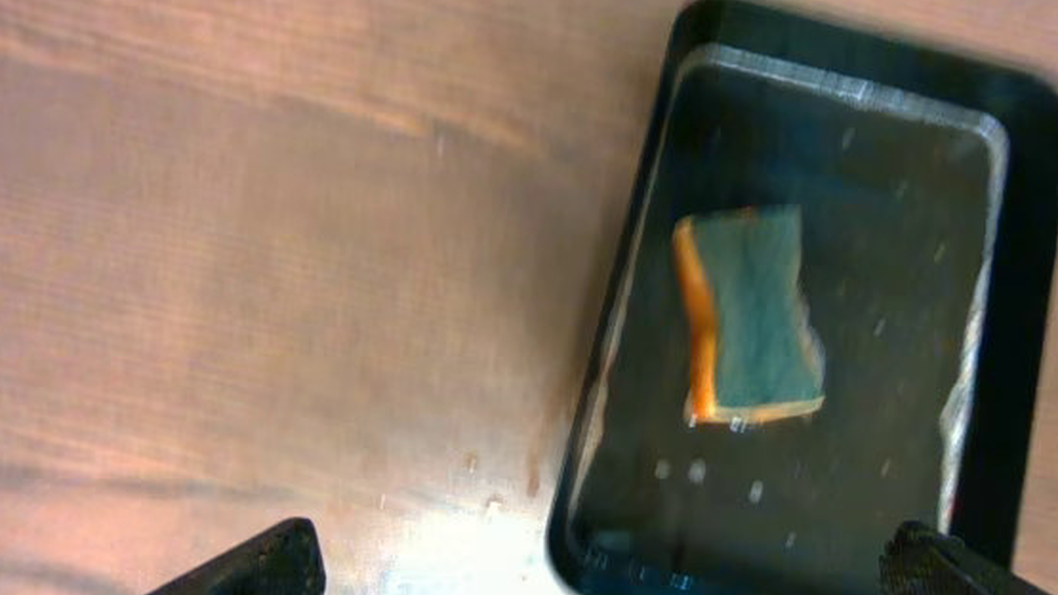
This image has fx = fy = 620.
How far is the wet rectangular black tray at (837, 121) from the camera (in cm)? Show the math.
Physical size ≈ 20.3 cm
Edges: (610, 286), (1033, 387)
Apparent size = √((1033 − 610)² + (387 − 286)²) = 435 px
Depth = focal length × physical size / apparent size = 620 × 20.3 / 435 = 28.9 cm
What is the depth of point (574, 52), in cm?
31.1
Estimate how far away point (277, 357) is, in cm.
28.5
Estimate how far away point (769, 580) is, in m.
0.280
